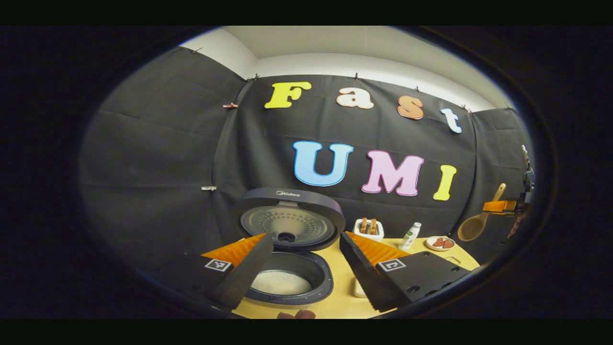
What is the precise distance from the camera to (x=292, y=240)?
34.1cm

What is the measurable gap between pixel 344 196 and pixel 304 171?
277 mm

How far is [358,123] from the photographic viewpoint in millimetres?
812

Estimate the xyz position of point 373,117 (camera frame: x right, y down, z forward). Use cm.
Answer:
(40.0, -38.2, 79.4)

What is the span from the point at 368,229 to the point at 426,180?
20.48 inches

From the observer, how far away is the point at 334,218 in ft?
0.875

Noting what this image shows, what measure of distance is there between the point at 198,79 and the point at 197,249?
1383 millimetres

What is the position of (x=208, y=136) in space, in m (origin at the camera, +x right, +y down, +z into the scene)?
(-0.670, -0.286, 0.850)

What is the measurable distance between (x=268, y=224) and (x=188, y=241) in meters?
0.961

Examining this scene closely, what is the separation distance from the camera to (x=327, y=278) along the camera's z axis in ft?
0.843

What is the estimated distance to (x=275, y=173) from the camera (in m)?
0.899

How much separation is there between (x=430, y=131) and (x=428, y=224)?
0.662 metres

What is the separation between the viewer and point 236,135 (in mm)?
943

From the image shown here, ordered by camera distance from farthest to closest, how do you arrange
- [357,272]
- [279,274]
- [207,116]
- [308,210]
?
[207,116] → [279,274] → [308,210] → [357,272]

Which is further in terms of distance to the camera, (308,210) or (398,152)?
(398,152)

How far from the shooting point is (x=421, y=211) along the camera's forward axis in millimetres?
694

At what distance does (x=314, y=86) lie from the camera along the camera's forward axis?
0.851 m

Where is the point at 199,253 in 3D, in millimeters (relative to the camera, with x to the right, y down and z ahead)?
(-832, 704, 812)

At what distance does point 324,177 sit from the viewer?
85.5 cm

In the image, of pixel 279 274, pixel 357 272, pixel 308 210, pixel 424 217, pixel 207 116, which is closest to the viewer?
pixel 357 272

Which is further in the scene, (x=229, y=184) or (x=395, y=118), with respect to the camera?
(x=229, y=184)

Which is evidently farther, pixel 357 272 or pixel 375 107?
pixel 375 107

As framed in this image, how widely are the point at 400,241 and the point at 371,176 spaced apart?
1.578 feet
